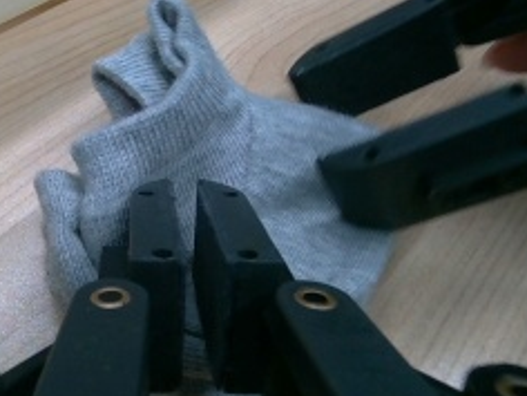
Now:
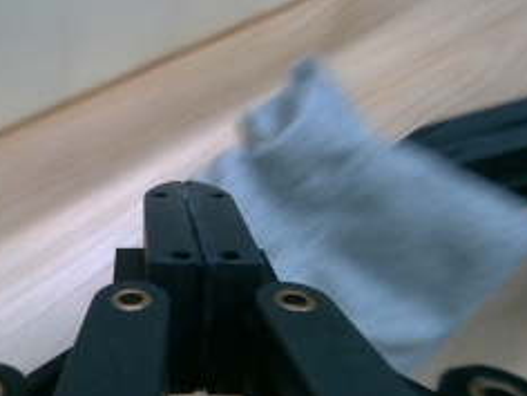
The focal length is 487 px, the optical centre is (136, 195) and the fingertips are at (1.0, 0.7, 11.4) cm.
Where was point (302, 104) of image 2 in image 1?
[178, 54]
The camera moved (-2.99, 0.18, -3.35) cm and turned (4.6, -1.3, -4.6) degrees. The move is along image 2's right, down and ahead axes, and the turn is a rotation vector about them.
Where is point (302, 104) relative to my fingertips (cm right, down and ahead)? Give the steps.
In image 1: (178, 54)
Lens distortion: small
Corrected for the turn = (178, 54) rotated by (-4.6, 1.3, 4.6) degrees = (198, 99)
Parallax in x = 198 - 302 = -104 px
Pixels from centre = 198 - 136 = 62 px
Depth = (focal length · move right - pixels from centre · move ahead) / parallax = (487 · (-2.99) - 62 · (-3.35)) / (-104) = (-1456.13 - (-207.7)) / (-104) = -1248.43 / (-104) = 12.0 cm
Right of the camera = (x - centre x) · depth / focal length = (302 - 136) · 12.0 / 487 = 4.1 cm
Down from the camera = (y - centre y) · depth / focal length = (104 - 195) · 12.0 / 487 = -2.2 cm
Offset = (right, down, depth) - fingertips = (4.1, -2.2, 12.0) - (1.0, 0.7, 11.4) = (3.1, -2.9, 0.6) cm
If I closed now, would that point be between the fingertips? no
